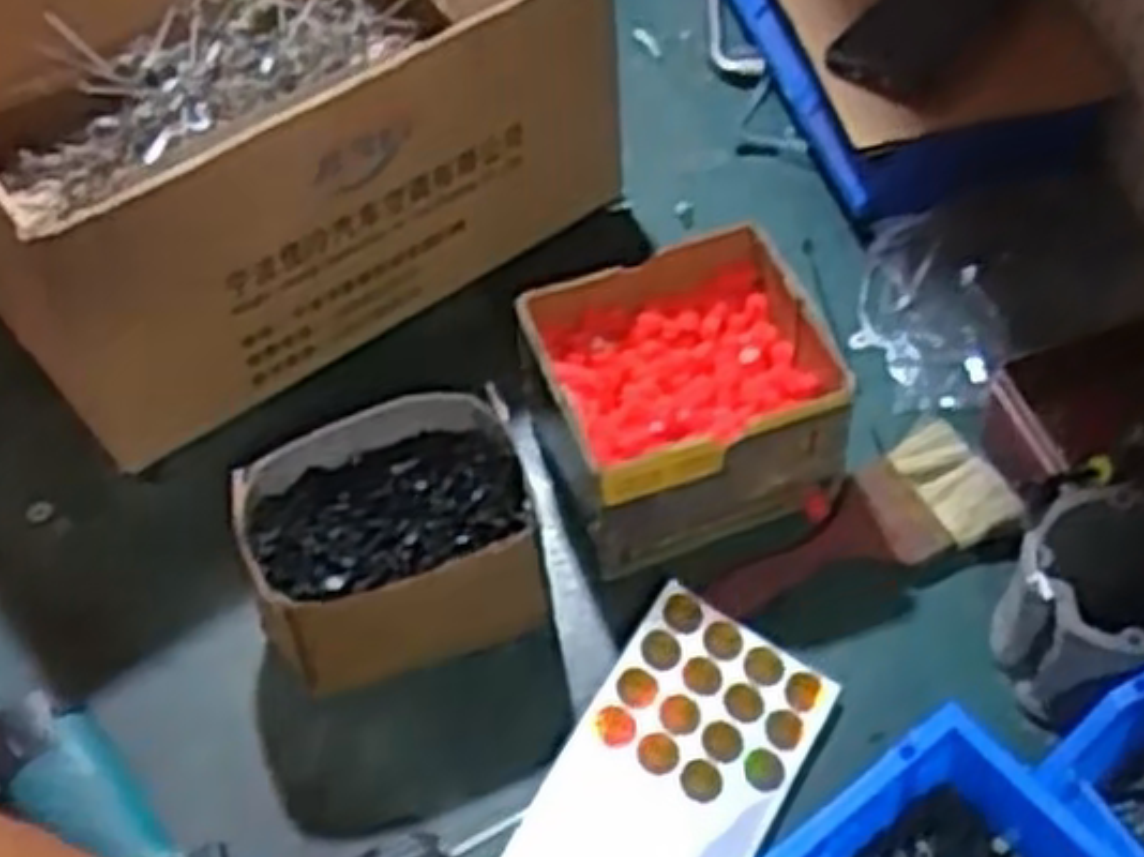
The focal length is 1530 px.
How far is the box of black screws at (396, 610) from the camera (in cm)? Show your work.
Endpoints: (236, 547), (515, 457)
Real size ≈ 15.4 cm
Size in pixels = √((515 − 236)² + (547 − 457)²) = 293 px
Distance from the camera = focal length × real size ÷ size in pixels = 1530 × 15.4 ÷ 293 = 80.4 cm
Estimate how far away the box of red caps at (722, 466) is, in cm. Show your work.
Endpoints: (549, 457), (841, 359)
Real size ≈ 17.2 cm
Size in pixels = √((841 − 549)² + (457 − 359)²) = 308 px
Distance from the camera = focal length × real size ÷ size in pixels = 1530 × 17.2 ÷ 308 = 85.4 cm
